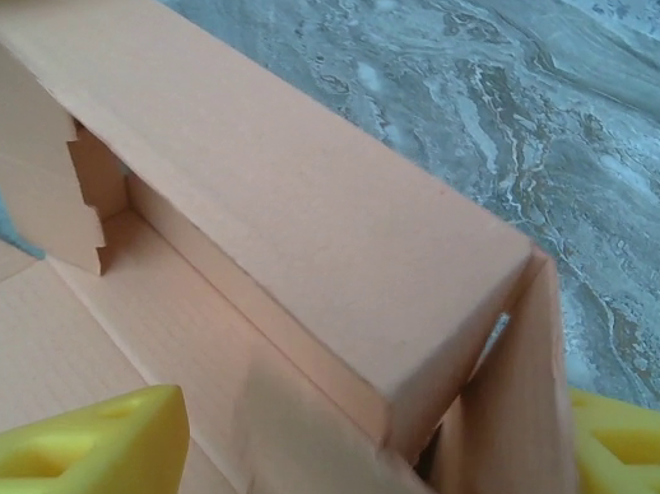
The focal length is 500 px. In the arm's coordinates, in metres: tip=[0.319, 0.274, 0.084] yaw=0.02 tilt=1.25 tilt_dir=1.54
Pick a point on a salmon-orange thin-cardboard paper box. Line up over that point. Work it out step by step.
Salmon-orange thin-cardboard paper box: at (263, 231)
Going straight down, the gripper lands at: (339, 403)
Error right in the image ~ -0.017 m
Error up in the image ~ 0.013 m
Image right, in the arm's axes = (cos(yaw), sin(yaw)) = (cos(0.02), sin(0.02)) = (1.000, 0.020)
Image up, in the arm's axes = (-sin(yaw), cos(yaw)) = (-0.020, 1.000)
Move = error right * image right + error up * image up = -0.017 * (1.000, 0.020) + 0.013 * (-0.020, 1.000) = (-0.017, 0.013) m
Goal = tip + move = (0.319, 0.274) + (-0.017, 0.013) = (0.302, 0.287) m
Distance to move = sqrt((-0.017)**2 + 0.013**2) = 0.021 m
Lined up to begin with (within 0.02 m)? 0.021 >= 0.02, so no
